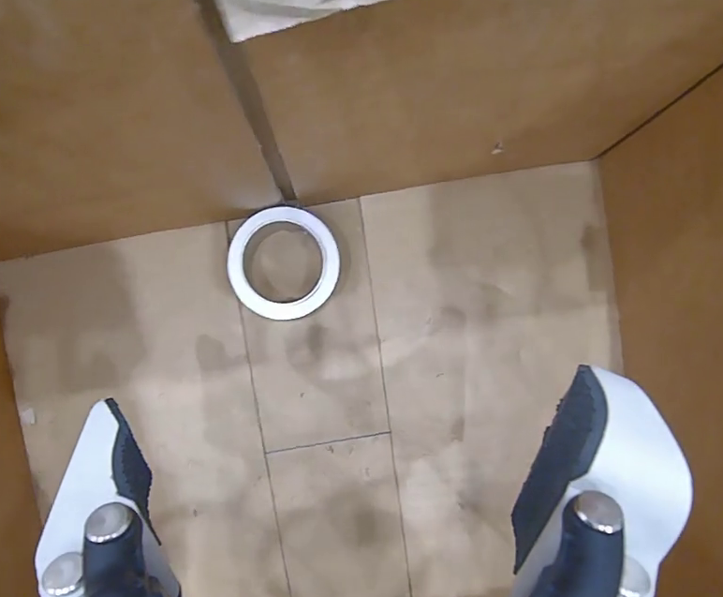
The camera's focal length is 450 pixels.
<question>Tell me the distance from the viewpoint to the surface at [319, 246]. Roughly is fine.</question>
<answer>About 21 centimeters.</answer>
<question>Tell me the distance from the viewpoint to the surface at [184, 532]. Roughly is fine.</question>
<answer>About 21 centimeters.</answer>
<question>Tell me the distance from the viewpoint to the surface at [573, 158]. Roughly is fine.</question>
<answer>About 21 centimeters.</answer>
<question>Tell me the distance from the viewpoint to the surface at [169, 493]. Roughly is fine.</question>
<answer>About 21 centimeters.</answer>
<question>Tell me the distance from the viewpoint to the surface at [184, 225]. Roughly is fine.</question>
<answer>About 21 centimeters.</answer>
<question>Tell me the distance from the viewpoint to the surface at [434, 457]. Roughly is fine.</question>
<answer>About 21 centimeters.</answer>
